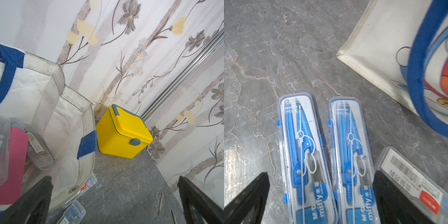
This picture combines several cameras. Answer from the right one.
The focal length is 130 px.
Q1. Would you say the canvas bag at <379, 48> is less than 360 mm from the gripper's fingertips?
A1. yes

